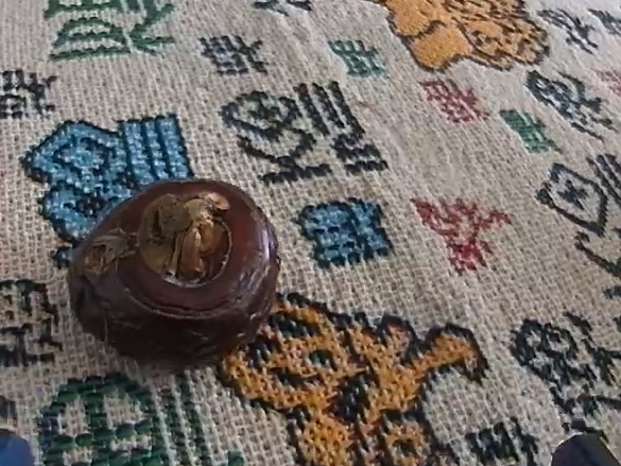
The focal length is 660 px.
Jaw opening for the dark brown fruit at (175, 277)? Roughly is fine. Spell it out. Four centimetres
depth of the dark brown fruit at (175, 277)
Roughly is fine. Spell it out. Twelve centimetres
